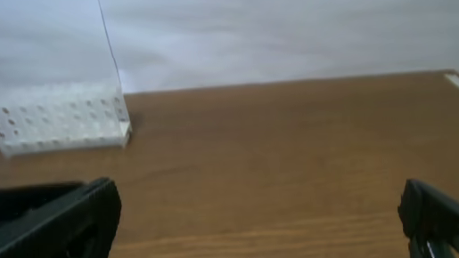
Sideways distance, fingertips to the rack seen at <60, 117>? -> left 31.6 cm
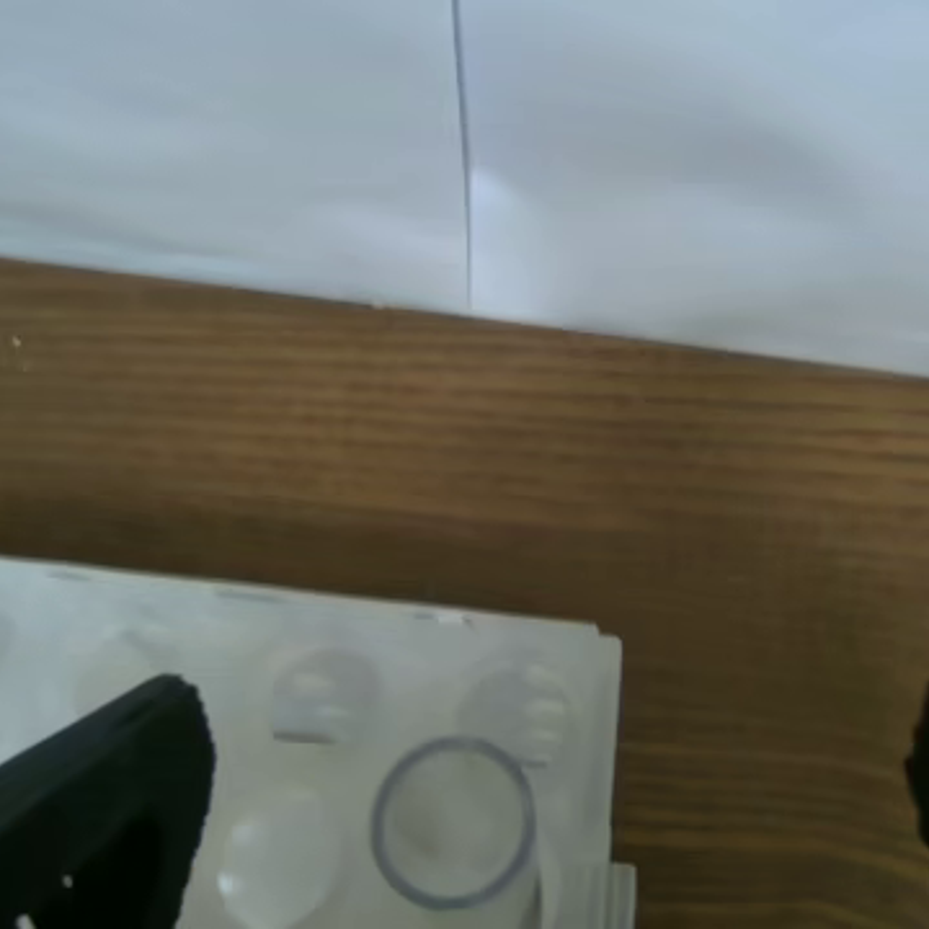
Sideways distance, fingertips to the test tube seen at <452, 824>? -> left 1.7 cm
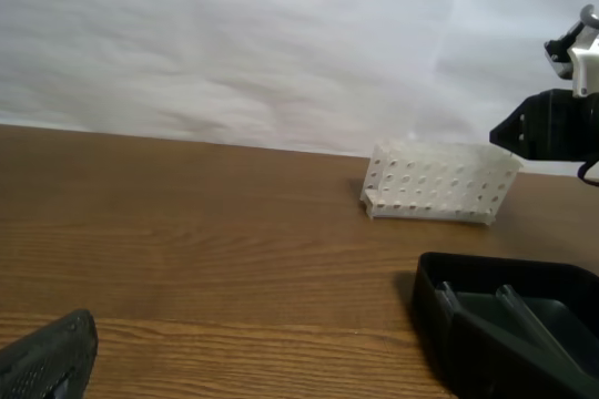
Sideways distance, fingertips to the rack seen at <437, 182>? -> right 20.4 cm
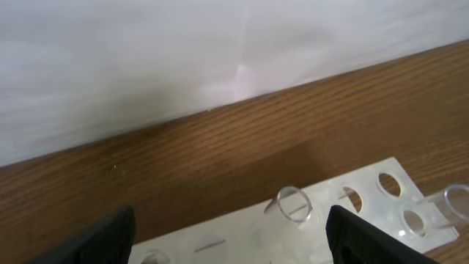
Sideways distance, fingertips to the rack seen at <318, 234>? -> right 5.3 cm
